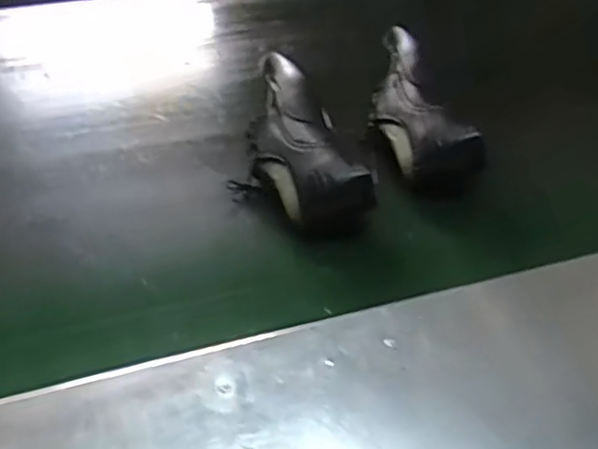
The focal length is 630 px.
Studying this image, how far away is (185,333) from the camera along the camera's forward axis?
0.624 metres

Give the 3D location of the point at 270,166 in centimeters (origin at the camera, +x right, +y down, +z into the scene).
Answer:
(-3.2, -6.6, 71.9)

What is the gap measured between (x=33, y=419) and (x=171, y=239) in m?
0.247

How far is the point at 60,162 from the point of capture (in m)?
0.764

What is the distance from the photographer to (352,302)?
0.657 meters

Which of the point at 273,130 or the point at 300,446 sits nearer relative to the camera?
the point at 300,446

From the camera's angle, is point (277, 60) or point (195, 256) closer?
point (195, 256)

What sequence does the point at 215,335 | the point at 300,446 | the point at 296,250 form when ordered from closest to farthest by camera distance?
1. the point at 300,446
2. the point at 215,335
3. the point at 296,250

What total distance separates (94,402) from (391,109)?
50.0 centimetres

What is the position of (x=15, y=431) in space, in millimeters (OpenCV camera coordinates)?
(-223, 163, 490)

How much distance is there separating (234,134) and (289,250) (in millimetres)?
206

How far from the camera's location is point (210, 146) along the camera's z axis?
31.83 inches

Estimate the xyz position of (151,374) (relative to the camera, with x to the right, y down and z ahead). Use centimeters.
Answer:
(-12.5, 12.7, 53.3)

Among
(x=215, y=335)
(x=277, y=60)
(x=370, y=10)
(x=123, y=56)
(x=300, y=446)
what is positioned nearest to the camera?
(x=300, y=446)

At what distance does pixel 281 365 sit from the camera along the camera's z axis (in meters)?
0.555

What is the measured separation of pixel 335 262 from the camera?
68.9 cm

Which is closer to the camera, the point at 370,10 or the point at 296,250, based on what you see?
the point at 296,250

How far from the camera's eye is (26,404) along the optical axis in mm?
504

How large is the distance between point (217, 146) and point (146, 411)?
1.276 feet

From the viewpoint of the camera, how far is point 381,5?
1.755m

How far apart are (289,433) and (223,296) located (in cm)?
18.0

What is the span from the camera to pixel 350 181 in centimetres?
67.6

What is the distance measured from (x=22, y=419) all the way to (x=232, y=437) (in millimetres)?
168
